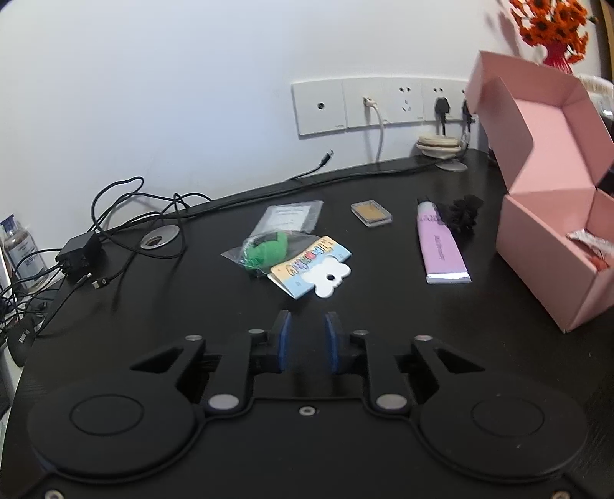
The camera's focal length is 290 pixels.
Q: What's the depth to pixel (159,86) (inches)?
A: 13.5 in
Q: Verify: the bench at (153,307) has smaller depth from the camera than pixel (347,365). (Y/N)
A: N
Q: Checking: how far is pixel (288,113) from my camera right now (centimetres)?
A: 42.7 cm
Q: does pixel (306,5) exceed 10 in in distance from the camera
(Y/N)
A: Y
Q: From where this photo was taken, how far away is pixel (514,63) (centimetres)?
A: 18.0 cm
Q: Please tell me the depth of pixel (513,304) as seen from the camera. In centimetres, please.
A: 17.8 cm
